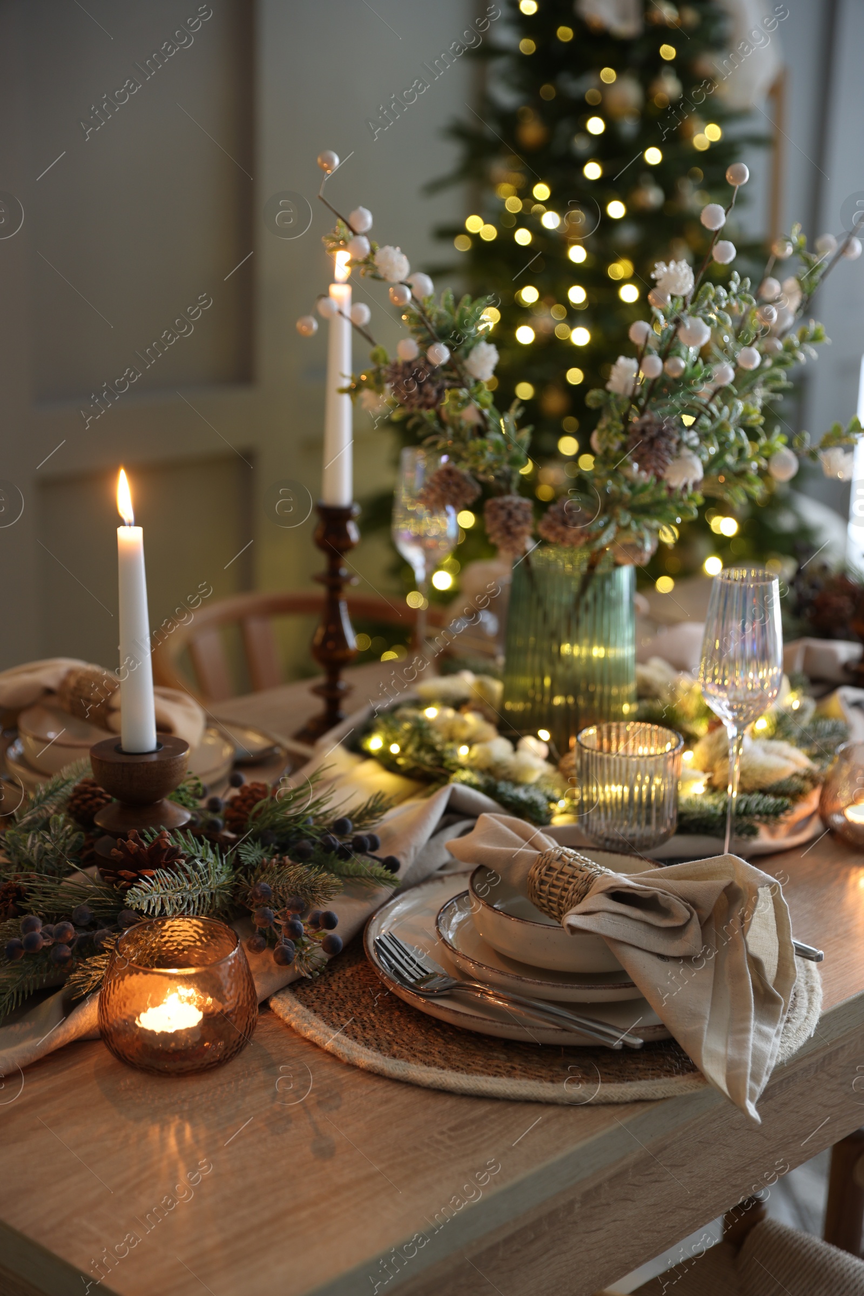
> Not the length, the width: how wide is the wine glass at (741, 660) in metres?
0.06
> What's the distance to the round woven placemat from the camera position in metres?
1.22
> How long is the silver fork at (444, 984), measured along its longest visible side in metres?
0.20
